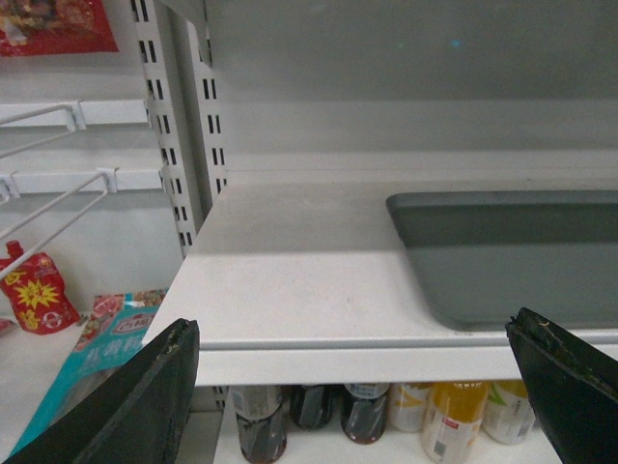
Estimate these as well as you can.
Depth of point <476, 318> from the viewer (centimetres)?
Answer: I'd estimate 31 cm.
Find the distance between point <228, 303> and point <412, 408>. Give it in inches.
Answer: Looks like 13 in.
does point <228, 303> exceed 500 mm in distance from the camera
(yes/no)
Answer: no
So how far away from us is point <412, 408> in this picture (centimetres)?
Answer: Looks like 52 cm.
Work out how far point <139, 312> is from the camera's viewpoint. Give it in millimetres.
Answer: That's 647 mm.
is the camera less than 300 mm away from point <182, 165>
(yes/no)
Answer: no
